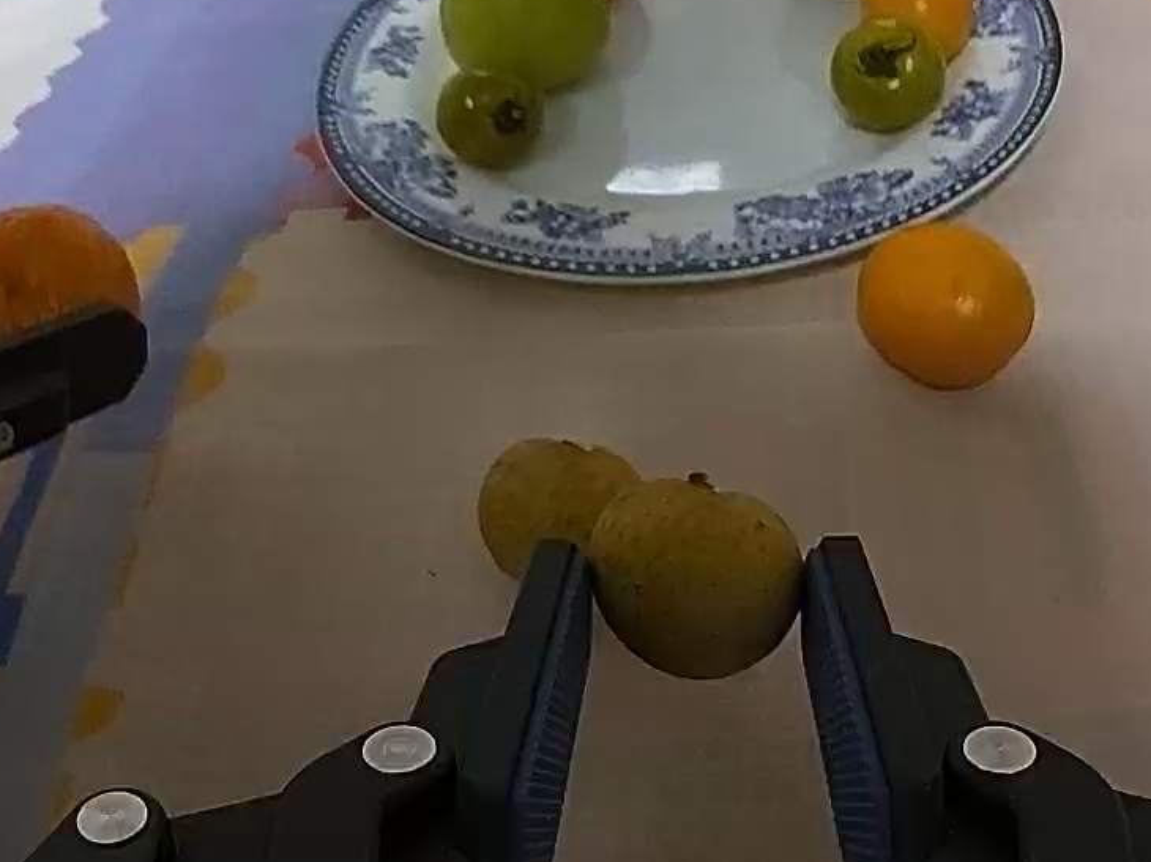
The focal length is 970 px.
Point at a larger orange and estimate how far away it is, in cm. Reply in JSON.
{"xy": [938, 290], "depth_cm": 17.6}
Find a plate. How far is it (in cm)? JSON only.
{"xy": [702, 155], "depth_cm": 24.2}
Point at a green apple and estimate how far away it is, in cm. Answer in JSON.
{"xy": [527, 13], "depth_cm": 24.2}
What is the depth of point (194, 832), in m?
0.066
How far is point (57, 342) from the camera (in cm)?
12.8
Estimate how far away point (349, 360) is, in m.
0.208
